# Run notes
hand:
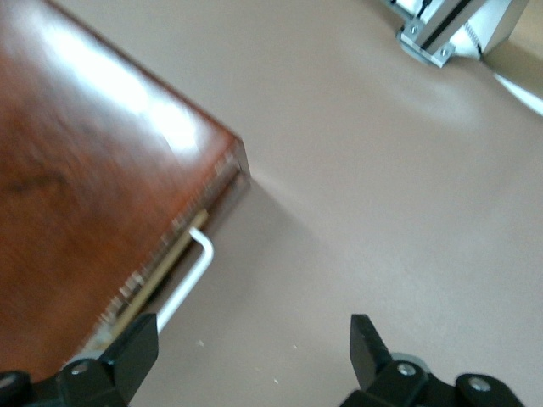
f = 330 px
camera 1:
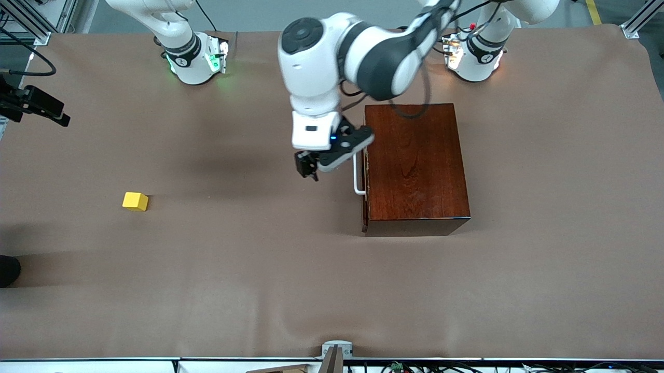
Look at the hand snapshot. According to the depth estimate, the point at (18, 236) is 262mm from the camera.
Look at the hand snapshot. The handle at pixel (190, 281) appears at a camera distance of 315mm.
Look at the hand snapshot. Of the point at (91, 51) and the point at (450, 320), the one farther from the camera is the point at (450, 320).
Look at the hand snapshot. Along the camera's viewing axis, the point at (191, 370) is 460mm out.
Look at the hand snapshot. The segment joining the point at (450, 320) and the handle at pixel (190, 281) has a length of 387mm.
